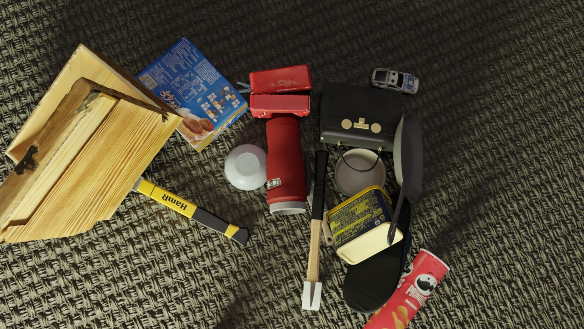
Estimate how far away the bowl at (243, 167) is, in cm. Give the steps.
Opposite edges: (245, 144), (245, 190)
Real size parallel to the image plane ~ 10.3 cm
Apparent size = 190 - 144 = 46 px
Focal length ~ 420 px
Distance from the camera = focal length * real size / apparent size = 420 * 10.3 / 46 = 94.0 cm
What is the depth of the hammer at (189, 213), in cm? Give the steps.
Opposite edges: (135, 182), (248, 238)
Real size parallel to the image plane ~ 27.4 cm
Apparent size = sqrt((248 - 135)**2 + (238 - 182)**2) = 126 px
Distance from the camera = focal length * real size / apparent size = 420 * 27.4 / 126 = 91.3 cm
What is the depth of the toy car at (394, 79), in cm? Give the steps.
Opposite edges: (371, 76), (418, 85)
Real size parallel to the image plane ~ 11.2 cm
Apparent size = sqrt((418 - 371)**2 + (85 - 76)**2) = 48 px
Distance from the camera = focal length * real size / apparent size = 420 * 11.2 / 48 = 98.0 cm
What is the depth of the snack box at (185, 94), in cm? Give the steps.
Opposite edges: (160, 55), (224, 130)
Real size parallel to the image plane ~ 21.9 cm
Apparent size = sqrt((224 - 160)**2 + (130 - 55)**2) = 99 px
Distance from the camera = focal length * real size / apparent size = 420 * 21.9 / 99 = 92.9 cm
